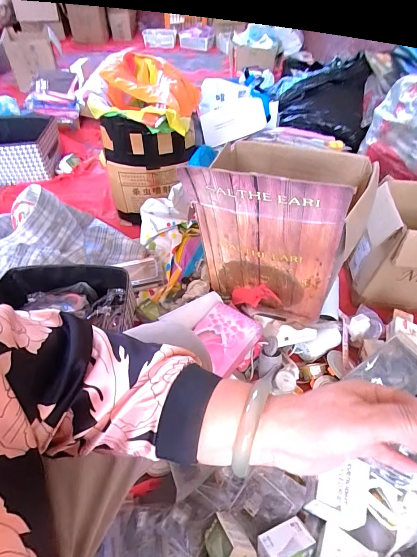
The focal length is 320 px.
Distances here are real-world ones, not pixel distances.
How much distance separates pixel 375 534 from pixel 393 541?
1.24 inches

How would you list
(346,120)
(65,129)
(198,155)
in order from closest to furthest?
(198,155) < (346,120) < (65,129)

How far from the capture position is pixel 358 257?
982 millimetres

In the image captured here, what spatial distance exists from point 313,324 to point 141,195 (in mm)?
718

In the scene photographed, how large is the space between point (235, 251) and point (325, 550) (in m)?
0.561

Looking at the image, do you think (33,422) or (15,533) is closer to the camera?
(15,533)

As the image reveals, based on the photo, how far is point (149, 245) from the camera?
1091 millimetres

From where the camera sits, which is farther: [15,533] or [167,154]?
[167,154]

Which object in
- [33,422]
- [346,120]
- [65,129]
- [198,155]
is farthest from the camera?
[65,129]

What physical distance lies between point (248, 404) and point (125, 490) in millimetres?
206

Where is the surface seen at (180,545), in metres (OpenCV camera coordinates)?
(-0.052, 0.484, 0.588)

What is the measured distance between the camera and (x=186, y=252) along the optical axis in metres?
1.026

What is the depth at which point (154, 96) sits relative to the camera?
1.093 metres

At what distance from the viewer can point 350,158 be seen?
0.697 m

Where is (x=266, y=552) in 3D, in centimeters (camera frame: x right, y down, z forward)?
(9.1, 43.0, 50.9)

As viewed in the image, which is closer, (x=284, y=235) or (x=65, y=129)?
(x=284, y=235)

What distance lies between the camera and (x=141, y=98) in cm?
115.5

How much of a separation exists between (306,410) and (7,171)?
1630mm

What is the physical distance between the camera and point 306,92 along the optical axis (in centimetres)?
136.7

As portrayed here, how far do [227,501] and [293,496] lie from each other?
12.0 cm

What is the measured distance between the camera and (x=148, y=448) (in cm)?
27.0

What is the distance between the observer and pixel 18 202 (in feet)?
3.226

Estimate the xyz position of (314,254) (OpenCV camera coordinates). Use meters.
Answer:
(0.215, -0.050, 0.662)
